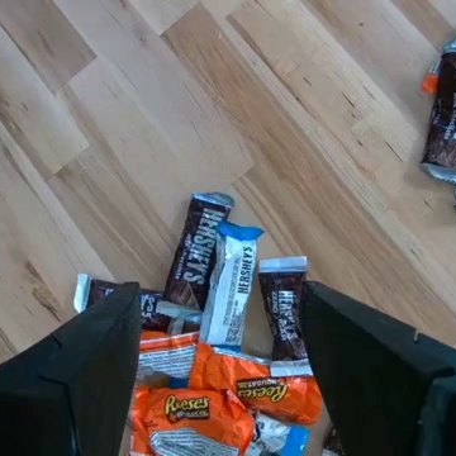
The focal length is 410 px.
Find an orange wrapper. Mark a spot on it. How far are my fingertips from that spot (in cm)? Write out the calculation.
Where the fingertips would meet: at (227, 300), depth ~ 10.9 cm
Orange wrapper: at (285, 397), depth ~ 25.8 cm
Ahead = object depth - fingertip depth = 25.8 - 10.9 = 14.9 cm
Right of the fingertips ~ 5.1 cm
Down from the fingertips ~ 8.7 cm
Total distance = sqrt(ahead**2 + right**2 + down**2) = sqrt(14.9**2 + 5.1**2 + 8.7**2) = 18.0 cm
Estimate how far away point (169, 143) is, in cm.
29.4
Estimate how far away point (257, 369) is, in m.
0.259
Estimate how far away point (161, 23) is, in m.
0.300
